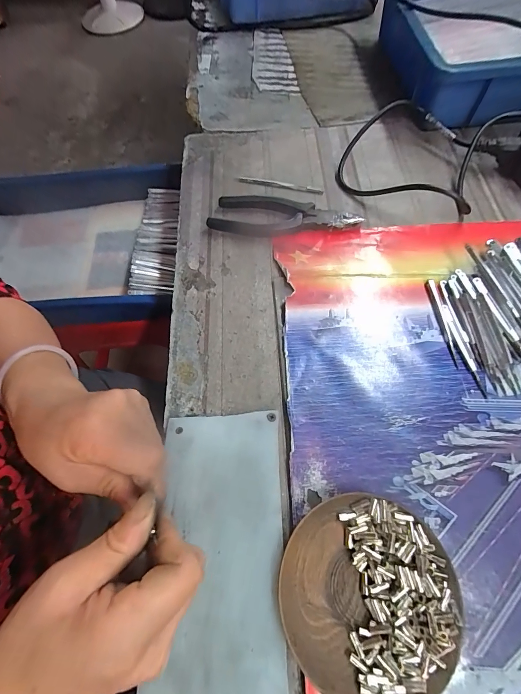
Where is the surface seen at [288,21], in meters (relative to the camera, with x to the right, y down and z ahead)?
(0.047, -0.540, 0.544)

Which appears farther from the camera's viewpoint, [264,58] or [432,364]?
[264,58]

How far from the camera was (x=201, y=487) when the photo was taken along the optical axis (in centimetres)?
24.8

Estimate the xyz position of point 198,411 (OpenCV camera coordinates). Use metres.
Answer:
(-0.055, 0.057, 0.285)

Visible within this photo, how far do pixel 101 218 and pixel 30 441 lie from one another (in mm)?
503

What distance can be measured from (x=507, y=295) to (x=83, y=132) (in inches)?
69.24

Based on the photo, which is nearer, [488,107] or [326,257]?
[326,257]

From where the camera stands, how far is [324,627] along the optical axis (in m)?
0.214

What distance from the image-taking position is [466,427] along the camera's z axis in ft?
0.903

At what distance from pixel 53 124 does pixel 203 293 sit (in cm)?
164.0

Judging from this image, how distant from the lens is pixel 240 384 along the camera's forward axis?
0.970ft

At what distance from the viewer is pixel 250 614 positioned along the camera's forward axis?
216 millimetres

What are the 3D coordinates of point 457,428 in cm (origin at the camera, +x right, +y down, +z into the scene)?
(16.5, 6.8, 27.5)

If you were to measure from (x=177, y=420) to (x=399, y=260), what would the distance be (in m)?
0.275

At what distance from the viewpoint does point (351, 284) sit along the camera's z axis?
1.100ft

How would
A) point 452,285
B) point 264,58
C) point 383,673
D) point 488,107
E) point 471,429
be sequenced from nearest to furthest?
point 383,673
point 471,429
point 452,285
point 488,107
point 264,58

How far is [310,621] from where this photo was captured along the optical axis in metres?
0.214

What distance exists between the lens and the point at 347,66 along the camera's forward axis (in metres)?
0.486

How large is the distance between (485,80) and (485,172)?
3.71 inches

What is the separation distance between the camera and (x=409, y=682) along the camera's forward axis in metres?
0.195

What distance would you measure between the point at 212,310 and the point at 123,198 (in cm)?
41.4

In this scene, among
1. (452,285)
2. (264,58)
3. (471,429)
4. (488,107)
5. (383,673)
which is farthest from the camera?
(264,58)

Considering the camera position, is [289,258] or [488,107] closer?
[289,258]
